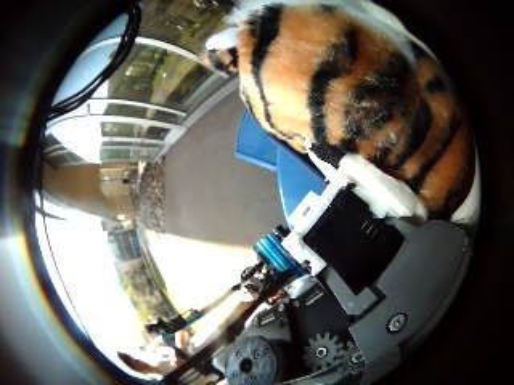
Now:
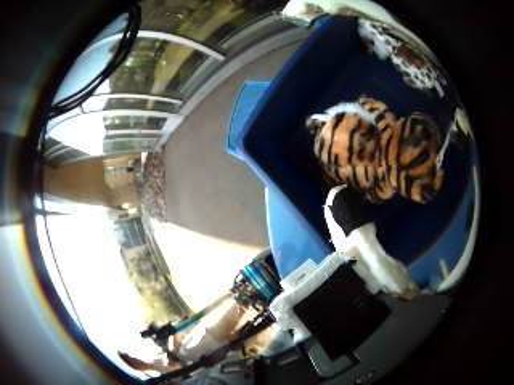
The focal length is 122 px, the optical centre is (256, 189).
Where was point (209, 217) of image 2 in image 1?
[211, 223]
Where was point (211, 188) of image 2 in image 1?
[213, 195]
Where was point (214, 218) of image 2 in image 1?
[216, 224]
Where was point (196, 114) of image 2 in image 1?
[199, 127]
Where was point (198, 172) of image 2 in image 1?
[200, 181]
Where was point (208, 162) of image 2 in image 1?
[210, 171]
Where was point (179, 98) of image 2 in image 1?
[182, 110]
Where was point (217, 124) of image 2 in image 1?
[220, 136]
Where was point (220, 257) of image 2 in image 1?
[222, 263]
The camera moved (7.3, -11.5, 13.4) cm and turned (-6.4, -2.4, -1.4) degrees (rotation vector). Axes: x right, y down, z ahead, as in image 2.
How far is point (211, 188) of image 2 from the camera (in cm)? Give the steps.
Match in image 1: (213, 195)
Lens distortion: small
Without the rotation = (213, 195) rotated by (6.4, 2.4, 1.4) degrees = (219, 180)
Shift in x = 219 − 211 = 8 px, too small to triangulate
Depth by eye ≈ 174.5 cm
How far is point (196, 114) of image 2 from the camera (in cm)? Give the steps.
Match in image 1: (199, 127)
Lens distortion: too large to triangulate
Depth by eye ≈ 179.9 cm
